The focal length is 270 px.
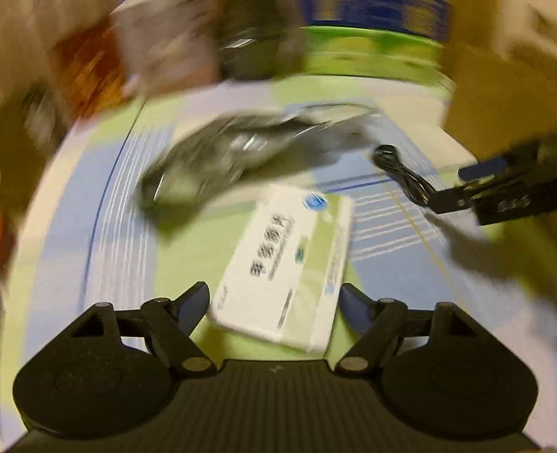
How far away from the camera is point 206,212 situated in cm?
22.6

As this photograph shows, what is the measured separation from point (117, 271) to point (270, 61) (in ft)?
1.221

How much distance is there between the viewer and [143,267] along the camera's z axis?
0.630 feet

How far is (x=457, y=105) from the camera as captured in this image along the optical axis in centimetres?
26.7

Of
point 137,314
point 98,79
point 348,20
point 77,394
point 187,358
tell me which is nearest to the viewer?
point 77,394

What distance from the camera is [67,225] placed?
8.60 inches

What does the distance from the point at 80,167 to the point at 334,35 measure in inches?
16.98

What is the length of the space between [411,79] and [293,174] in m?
0.369

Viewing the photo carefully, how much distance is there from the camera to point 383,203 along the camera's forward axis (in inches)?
8.97

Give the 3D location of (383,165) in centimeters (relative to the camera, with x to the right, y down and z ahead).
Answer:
(10.5, -6.0, 25.0)

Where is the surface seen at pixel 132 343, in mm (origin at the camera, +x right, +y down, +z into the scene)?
(-98, 80, 150)

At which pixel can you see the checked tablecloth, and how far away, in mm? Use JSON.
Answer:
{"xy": [111, 224], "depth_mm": 219}

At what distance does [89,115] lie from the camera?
33.9 cm

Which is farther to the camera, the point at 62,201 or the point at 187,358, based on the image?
the point at 62,201

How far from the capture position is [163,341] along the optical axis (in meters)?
0.070

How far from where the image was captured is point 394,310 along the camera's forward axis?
9.0cm

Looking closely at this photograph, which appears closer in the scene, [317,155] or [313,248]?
[313,248]

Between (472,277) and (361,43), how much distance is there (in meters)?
0.399
